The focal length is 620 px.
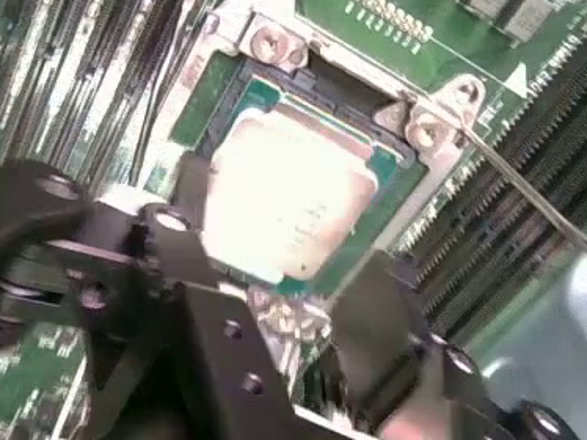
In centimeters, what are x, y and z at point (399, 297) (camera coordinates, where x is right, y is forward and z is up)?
(2.3, 13.9, -1.7)

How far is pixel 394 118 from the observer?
0.538 ft

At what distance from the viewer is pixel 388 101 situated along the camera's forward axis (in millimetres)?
162

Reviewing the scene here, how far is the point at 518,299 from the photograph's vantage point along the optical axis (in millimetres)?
198

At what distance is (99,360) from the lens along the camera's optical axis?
103 mm

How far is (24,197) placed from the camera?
0.313 feet

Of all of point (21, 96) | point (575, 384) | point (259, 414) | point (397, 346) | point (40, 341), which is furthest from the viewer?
point (40, 341)

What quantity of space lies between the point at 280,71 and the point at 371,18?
2.5 cm

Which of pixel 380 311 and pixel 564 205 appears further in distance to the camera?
pixel 564 205

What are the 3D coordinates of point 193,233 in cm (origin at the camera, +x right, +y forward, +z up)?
(-1.8, 11.4, -0.3)

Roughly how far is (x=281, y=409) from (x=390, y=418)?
0.047 metres

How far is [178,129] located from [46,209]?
0.070 metres

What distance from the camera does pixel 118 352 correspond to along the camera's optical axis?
4.13 inches

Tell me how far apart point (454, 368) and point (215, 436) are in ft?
0.210

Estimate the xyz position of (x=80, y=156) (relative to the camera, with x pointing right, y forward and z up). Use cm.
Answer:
(-5.6, 16.2, 1.7)

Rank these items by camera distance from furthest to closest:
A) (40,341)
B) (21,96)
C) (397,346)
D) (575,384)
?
(40,341), (575,384), (21,96), (397,346)

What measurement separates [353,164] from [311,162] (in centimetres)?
1.1

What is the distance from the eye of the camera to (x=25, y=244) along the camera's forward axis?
0.297ft

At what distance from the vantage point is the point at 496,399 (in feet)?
0.649

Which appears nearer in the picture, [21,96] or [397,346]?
[397,346]

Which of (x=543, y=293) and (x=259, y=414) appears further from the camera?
(x=543, y=293)

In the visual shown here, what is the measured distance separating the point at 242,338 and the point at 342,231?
9.1 cm

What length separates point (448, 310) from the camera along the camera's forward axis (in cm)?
19.9
